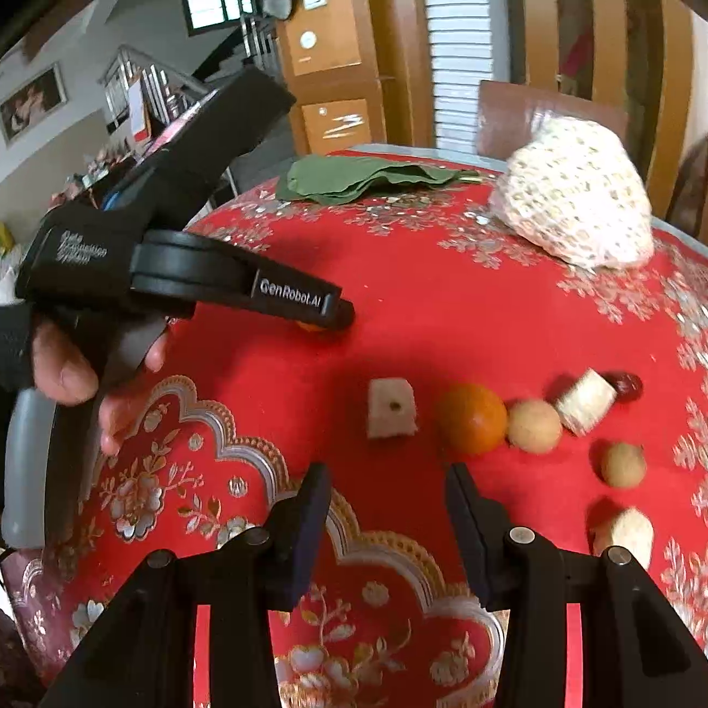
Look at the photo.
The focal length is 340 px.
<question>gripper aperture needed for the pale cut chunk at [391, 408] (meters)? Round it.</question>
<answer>Approx. 0.02 m</answer>
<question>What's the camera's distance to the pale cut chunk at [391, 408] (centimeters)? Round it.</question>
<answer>Approx. 15 cm</answer>
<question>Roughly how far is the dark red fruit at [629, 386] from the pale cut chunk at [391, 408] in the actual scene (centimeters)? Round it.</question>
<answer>Approx. 14 cm</answer>
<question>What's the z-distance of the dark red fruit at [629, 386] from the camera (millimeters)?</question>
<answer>Approx. 152 mm</answer>
